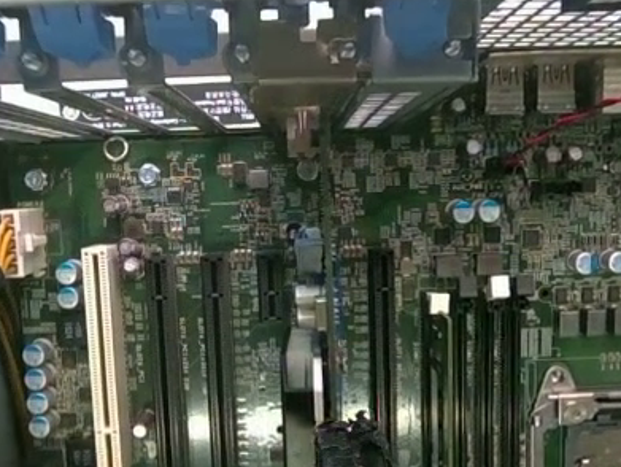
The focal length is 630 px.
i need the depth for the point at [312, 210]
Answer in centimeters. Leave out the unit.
23.2
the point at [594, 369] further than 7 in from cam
Yes
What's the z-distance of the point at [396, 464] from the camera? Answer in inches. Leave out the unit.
9.3
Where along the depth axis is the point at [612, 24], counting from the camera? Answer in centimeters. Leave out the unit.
16.7
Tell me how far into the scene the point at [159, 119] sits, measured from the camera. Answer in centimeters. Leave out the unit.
19.2
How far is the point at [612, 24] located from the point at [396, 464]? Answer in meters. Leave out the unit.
0.167
